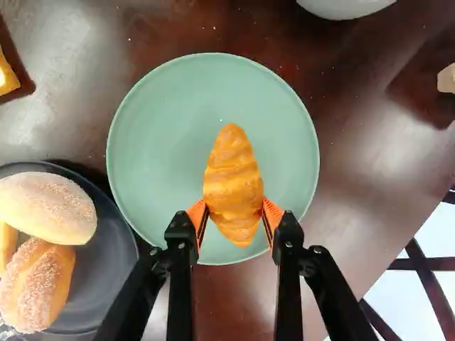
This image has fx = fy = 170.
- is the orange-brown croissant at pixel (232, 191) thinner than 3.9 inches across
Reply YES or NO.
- YES
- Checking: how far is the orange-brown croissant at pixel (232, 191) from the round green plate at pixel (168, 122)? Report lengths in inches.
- Around 4.4 inches.
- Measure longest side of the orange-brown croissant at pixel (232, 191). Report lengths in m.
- I'd guess 0.125 metres.
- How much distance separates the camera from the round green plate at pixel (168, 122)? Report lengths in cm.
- Around 19.6 centimetres.
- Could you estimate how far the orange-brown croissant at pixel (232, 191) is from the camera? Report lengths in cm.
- Its depth is about 16.0 centimetres.
